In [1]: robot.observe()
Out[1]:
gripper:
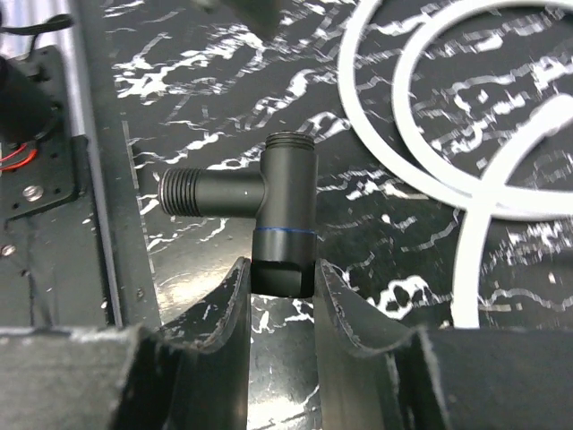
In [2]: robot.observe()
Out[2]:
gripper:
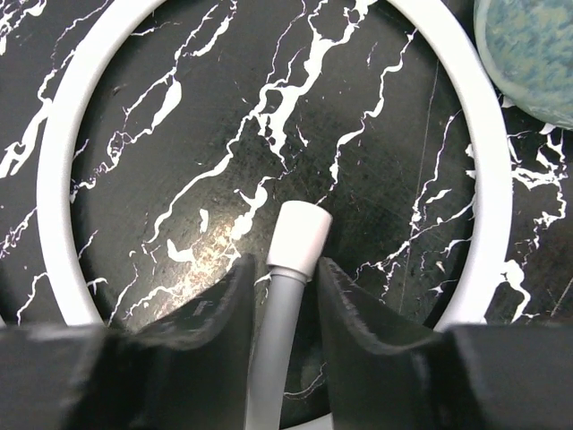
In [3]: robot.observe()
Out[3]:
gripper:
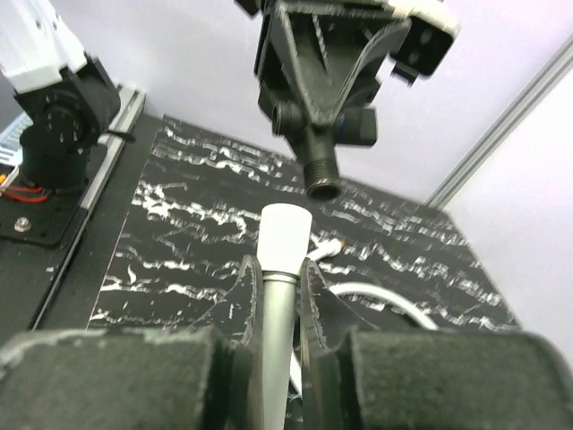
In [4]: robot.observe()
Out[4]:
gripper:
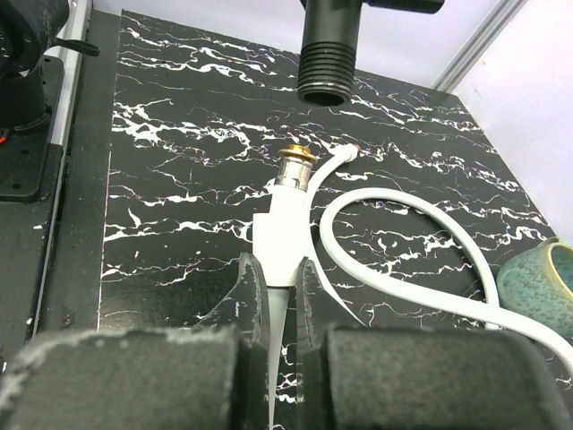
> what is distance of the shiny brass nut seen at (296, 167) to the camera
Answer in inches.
5.4
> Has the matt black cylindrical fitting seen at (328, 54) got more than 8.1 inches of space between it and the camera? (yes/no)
no
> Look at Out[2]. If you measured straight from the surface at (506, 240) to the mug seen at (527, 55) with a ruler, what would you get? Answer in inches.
2.8
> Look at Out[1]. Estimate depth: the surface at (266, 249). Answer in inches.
5.1
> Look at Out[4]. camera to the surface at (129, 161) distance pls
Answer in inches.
14.2
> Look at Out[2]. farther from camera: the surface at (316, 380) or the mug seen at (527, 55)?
surface at (316, 380)
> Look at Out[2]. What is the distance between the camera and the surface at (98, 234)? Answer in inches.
7.1
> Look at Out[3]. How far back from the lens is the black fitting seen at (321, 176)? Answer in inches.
7.5
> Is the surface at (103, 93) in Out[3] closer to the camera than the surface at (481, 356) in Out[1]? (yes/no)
no
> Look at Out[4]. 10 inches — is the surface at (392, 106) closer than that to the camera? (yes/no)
no
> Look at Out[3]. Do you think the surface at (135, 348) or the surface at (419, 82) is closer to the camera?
surface at (135, 348)
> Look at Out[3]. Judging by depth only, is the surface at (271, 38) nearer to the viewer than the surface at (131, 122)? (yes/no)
yes
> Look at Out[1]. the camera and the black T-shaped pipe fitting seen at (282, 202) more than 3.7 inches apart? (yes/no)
yes
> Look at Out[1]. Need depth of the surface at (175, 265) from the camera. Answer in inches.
11.4
